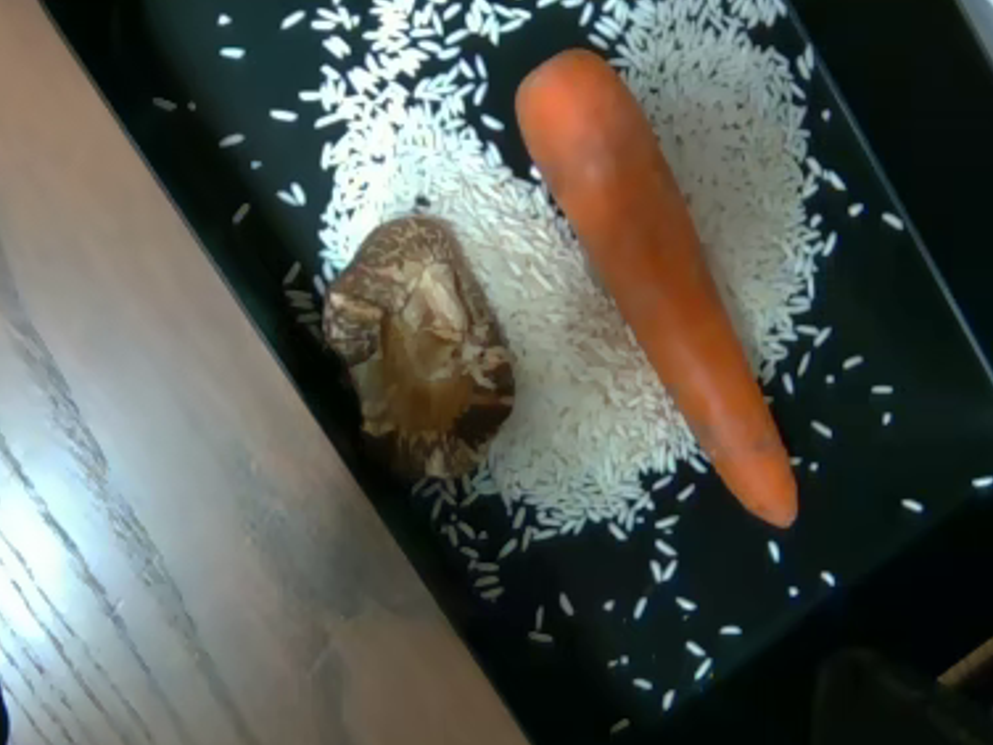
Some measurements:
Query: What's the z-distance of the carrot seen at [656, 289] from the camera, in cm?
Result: 21.7 centimeters
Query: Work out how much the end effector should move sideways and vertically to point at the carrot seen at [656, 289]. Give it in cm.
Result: right: 6.3 centimeters and up: 0.1 centimeters
